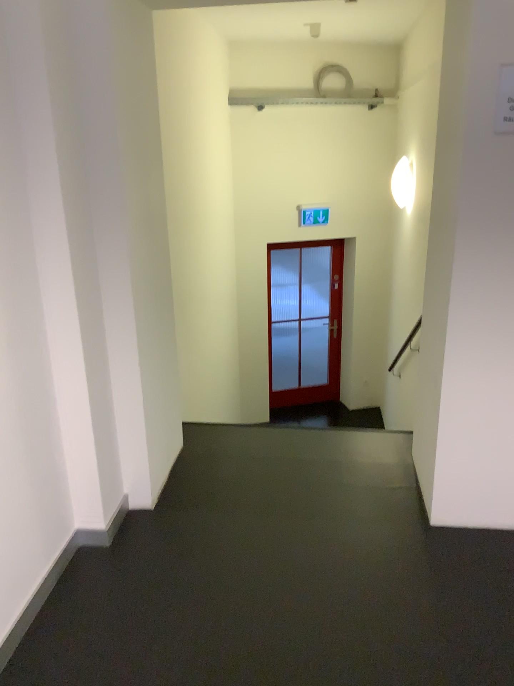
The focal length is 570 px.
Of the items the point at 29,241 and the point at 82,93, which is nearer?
the point at 29,241

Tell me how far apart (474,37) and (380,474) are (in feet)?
6.28

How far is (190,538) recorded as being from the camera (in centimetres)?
238

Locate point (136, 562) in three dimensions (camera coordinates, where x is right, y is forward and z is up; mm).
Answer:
(-471, 2246, -896)

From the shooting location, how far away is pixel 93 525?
2316mm

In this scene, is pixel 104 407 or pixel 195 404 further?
pixel 195 404

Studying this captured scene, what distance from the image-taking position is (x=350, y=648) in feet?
6.08

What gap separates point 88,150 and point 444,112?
1.39 m

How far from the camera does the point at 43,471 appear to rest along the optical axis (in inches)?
81.4

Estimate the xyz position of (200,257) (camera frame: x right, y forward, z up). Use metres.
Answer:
(-0.40, 4.12, 0.57)

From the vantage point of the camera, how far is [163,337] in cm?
266

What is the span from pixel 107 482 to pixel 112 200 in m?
1.16

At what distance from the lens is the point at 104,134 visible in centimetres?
215

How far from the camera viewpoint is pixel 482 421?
2258 mm

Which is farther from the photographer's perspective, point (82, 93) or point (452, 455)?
point (452, 455)

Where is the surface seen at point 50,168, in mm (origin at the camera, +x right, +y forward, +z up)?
(-678, 1882, 550)

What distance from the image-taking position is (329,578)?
2.15m

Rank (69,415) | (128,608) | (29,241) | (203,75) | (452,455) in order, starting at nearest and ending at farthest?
(29,241) < (128,608) < (69,415) < (452,455) < (203,75)

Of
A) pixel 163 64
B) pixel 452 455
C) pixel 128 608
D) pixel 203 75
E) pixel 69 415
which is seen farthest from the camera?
pixel 203 75

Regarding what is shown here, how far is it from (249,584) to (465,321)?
4.18 feet

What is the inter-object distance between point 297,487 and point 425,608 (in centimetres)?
85

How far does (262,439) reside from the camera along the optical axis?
322 cm

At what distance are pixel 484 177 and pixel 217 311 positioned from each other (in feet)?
8.21
